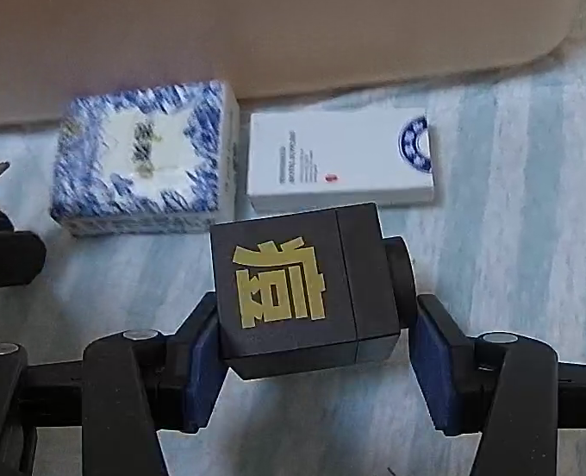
(1) What depth does the camera see the black cube @ (306, 303) at?
Solution: 12.4 centimetres
(2) What depth does the camera see the surface at (471, 453) at?
Solution: 17.1 centimetres
(3) What depth does the camera see the surface at (121, 199) at?
Solution: 20.0 centimetres
(4) What depth does the camera see the surface at (404, 281) at?
Solution: 13.0 centimetres
(5) What depth does the camera see the surface at (460, 123) at?
Solution: 21.7 centimetres
